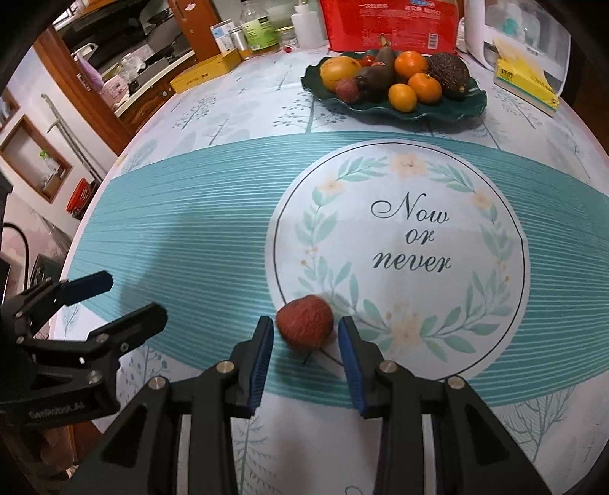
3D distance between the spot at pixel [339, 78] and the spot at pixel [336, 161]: 123 mm.
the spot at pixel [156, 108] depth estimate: 1016 mm.
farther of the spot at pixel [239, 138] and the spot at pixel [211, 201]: The spot at pixel [239, 138].
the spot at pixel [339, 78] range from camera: 202 mm.
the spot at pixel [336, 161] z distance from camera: 187 mm.
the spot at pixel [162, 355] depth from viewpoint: 148 mm.
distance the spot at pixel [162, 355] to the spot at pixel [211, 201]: 143 mm.
